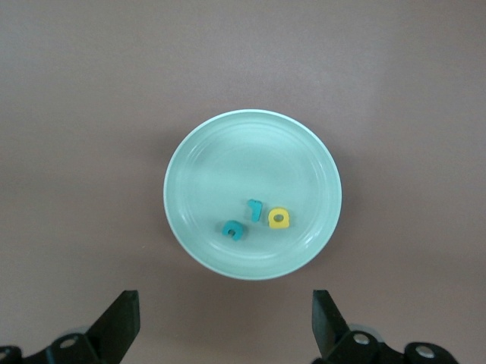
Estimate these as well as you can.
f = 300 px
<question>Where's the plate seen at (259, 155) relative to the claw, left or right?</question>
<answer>I'm going with right.</answer>
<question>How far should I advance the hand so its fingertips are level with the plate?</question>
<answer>Still 176 mm.</answer>
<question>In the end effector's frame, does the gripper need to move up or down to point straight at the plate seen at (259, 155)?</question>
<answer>It's up in the gripper's frame.</answer>
